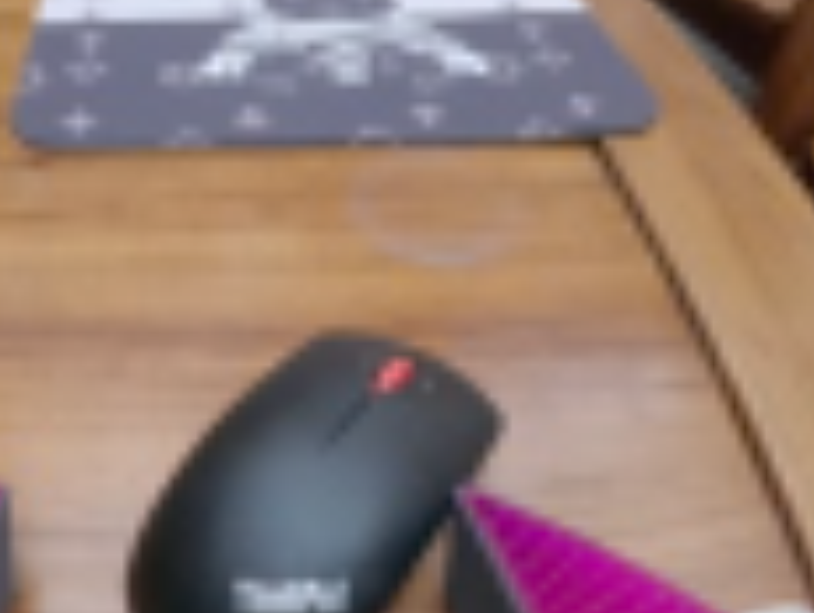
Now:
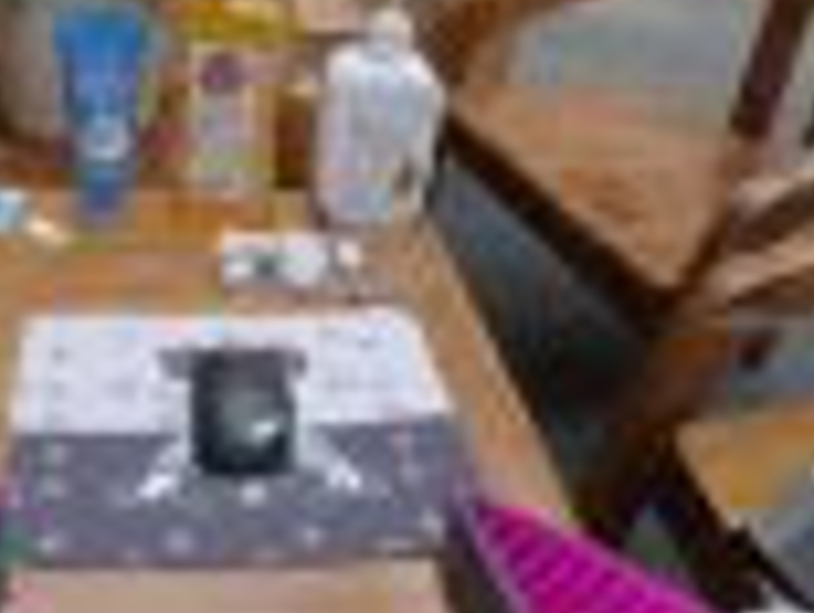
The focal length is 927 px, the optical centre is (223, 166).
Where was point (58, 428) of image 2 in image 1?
[95, 17]
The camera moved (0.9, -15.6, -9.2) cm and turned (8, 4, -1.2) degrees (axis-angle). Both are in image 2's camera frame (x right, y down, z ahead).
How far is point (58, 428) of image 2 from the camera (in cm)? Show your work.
Match in image 1: (95, 17)
Lens distortion: too large to triangulate
Depth by eye ≈ 50.2 cm
